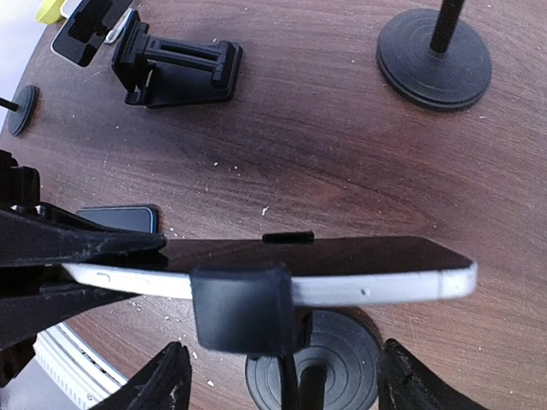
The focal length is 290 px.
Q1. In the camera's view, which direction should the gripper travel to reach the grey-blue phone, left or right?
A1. left

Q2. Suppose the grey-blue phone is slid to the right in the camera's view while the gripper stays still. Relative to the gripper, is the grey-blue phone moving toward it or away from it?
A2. toward it

